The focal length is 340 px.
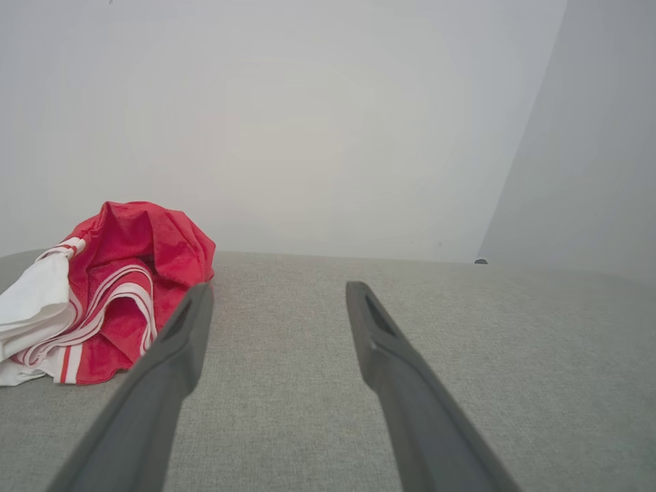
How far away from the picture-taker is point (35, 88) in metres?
0.47

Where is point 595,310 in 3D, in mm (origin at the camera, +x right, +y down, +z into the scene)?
(323, 78, 441)

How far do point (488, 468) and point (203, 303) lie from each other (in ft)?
0.24

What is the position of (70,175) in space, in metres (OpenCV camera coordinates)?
(-0.477, -0.131, 0.555)

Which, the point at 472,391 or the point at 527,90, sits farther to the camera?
the point at 527,90

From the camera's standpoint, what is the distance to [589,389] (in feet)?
1.04

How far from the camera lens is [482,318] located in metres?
0.39

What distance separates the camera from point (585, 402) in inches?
12.03

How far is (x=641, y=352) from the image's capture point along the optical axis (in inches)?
14.89

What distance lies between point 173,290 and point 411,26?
1.846ft

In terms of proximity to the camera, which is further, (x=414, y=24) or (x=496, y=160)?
(x=496, y=160)

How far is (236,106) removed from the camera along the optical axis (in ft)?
1.85

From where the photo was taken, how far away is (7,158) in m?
0.52

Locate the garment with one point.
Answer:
(100, 294)

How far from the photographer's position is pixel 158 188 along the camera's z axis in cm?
60.3

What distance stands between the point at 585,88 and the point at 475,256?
1.358 ft

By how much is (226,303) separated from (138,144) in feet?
1.30

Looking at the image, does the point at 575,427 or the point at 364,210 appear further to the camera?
the point at 364,210
